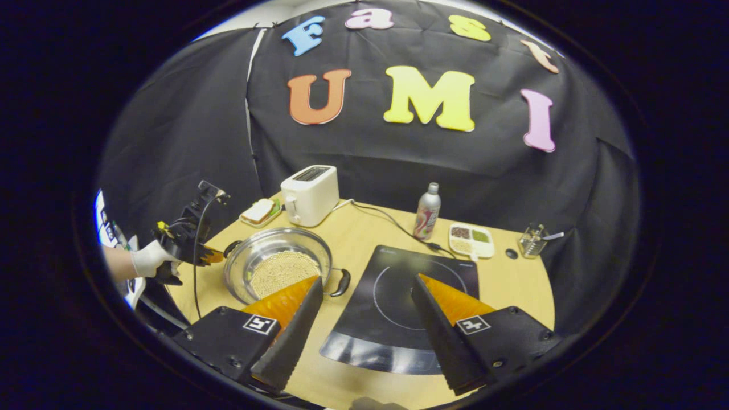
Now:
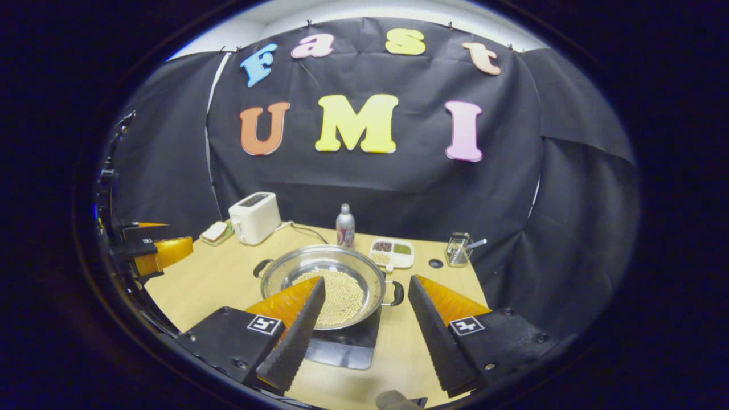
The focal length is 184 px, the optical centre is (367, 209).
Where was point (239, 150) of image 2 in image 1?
[287, 120]
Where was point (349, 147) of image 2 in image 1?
[424, 120]
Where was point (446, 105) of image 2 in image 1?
[522, 91]
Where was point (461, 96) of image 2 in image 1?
[532, 86]
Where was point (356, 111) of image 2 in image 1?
[431, 84]
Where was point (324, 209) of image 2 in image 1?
[391, 187]
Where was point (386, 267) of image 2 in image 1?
[470, 257]
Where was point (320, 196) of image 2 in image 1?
[387, 172]
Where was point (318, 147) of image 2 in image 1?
[387, 117]
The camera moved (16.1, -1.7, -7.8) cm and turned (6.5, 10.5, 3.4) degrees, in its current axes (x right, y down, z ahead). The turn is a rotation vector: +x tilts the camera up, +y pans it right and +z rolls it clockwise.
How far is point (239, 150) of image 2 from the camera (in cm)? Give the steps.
In image 1: (287, 120)
Lens distortion: too large to triangulate
Depth ≈ 81.3 cm
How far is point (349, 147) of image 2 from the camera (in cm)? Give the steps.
In image 1: (424, 120)
Lens distortion: too large to triangulate
Depth ≈ 76.7 cm
